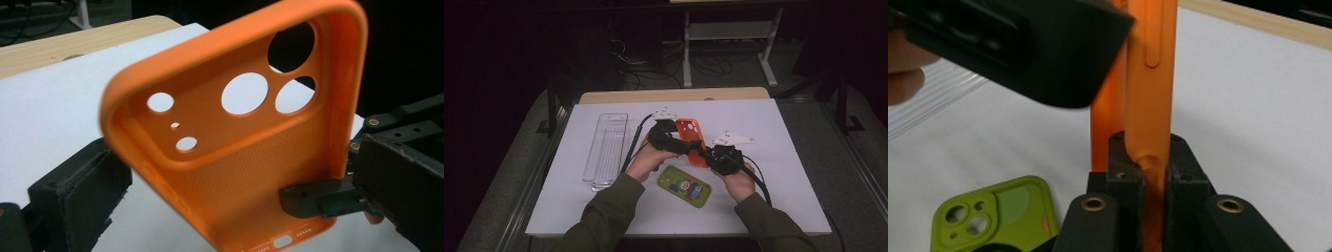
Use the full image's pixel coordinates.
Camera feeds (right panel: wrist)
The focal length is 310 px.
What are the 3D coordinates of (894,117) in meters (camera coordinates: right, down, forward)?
(-0.199, -0.008, 0.283)

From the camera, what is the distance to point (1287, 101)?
26.8 centimetres

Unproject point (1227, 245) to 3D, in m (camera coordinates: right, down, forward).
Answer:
(0.021, 0.022, 0.055)

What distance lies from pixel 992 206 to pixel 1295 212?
0.198m

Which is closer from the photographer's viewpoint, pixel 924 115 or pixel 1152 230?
pixel 1152 230

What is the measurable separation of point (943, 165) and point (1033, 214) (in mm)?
98

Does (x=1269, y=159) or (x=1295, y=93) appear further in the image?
(x=1295, y=93)

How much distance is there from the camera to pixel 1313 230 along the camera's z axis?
0.186 m

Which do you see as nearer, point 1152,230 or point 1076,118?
point 1152,230

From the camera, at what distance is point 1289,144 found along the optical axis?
235 millimetres

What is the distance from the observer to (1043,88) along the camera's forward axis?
6.1 cm

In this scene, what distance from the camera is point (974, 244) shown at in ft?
0.590

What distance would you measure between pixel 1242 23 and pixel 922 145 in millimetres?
404

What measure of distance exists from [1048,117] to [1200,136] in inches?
5.15

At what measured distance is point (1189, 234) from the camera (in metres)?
0.074

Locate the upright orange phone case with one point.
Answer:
[1152,69]

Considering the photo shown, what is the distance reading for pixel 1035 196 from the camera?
0.203 metres

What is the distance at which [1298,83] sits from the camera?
28.5cm
